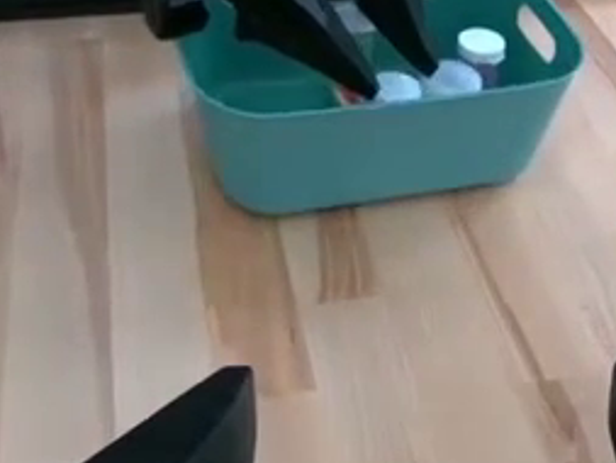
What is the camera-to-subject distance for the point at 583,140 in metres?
0.48

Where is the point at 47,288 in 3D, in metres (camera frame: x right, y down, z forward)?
(-0.124, 0.028, 0.393)

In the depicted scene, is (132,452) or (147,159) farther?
(147,159)

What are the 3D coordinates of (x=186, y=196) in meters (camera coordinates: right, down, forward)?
(-0.065, -0.019, 0.440)

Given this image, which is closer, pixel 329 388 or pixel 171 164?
pixel 329 388

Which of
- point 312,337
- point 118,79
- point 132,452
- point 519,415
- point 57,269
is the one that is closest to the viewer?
point 132,452

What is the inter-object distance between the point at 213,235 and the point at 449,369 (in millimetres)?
142

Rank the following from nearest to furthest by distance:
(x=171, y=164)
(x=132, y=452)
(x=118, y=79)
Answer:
(x=132, y=452)
(x=171, y=164)
(x=118, y=79)

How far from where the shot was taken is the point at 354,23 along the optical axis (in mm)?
434

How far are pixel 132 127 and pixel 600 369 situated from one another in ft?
0.97

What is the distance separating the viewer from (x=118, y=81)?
0.52 metres

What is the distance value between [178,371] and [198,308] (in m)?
0.04

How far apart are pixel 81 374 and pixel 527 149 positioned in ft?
0.81

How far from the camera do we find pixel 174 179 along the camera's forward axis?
0.45 metres

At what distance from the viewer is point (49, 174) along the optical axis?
452 millimetres

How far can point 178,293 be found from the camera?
0.39 m

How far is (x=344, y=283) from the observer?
1.303 ft

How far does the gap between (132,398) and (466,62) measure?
24.4 cm

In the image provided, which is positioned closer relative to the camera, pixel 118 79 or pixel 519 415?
pixel 519 415

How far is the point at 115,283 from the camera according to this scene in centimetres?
39.6

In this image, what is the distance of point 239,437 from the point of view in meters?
0.10

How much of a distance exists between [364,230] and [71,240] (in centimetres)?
14.9

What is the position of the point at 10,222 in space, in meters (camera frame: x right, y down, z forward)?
(-0.152, -0.004, 0.425)
